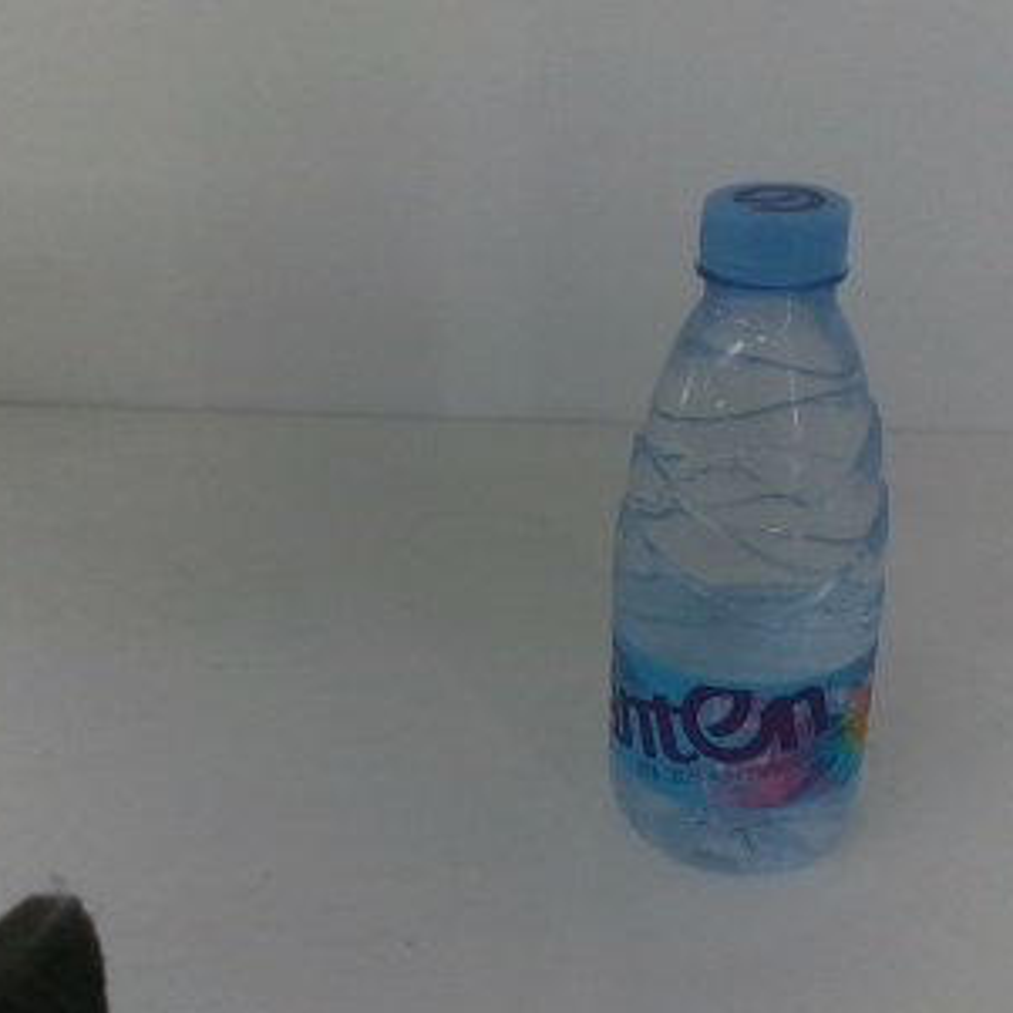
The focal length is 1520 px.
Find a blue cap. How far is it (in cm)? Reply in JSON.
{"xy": [772, 220], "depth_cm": 31.3}
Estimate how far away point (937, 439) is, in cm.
62.4
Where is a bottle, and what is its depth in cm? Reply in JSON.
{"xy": [748, 553], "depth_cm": 34.1}
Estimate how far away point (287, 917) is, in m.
0.370
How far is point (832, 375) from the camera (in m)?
0.329
